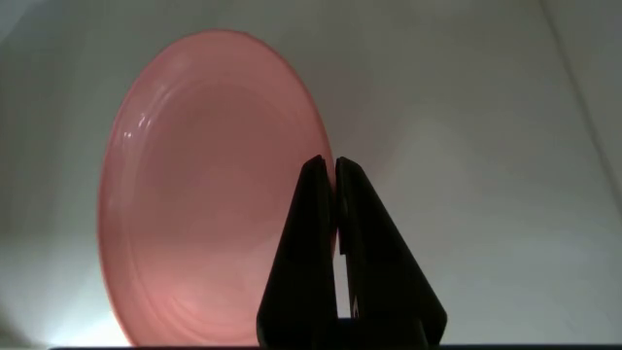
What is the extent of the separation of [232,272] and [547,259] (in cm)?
15.7

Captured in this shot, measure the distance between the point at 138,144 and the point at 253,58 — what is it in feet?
0.29

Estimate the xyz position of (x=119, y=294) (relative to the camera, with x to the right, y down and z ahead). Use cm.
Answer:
(-10.6, 6.4, 17.8)

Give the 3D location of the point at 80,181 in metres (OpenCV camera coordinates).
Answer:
(-0.197, 0.001, 0.274)

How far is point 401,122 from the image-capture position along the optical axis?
0.656 feet

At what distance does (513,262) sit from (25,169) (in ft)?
1.29

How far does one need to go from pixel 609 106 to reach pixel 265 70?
0.18 meters

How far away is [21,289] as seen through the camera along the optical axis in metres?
0.24

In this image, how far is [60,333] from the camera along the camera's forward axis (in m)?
0.22

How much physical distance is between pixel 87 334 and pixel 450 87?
0.946 feet

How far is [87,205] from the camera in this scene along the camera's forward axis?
0.26m

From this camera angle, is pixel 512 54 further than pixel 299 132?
Yes

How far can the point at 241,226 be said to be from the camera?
16.8 centimetres

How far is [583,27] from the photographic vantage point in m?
0.18

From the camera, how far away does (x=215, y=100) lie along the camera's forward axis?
6.50 inches

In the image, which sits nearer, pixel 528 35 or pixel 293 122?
pixel 293 122

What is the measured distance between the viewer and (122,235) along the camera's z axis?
0.19 meters

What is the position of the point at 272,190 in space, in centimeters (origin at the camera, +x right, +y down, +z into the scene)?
(-1.8, 0.5, 15.9)

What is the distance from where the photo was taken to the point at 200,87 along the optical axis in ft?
0.55

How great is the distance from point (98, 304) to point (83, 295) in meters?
0.02
